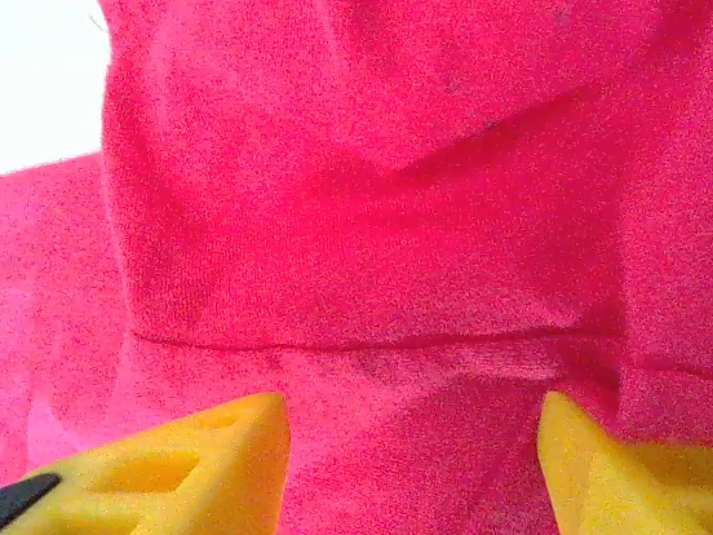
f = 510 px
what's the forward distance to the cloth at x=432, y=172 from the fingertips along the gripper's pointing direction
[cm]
It's 2.4 cm.

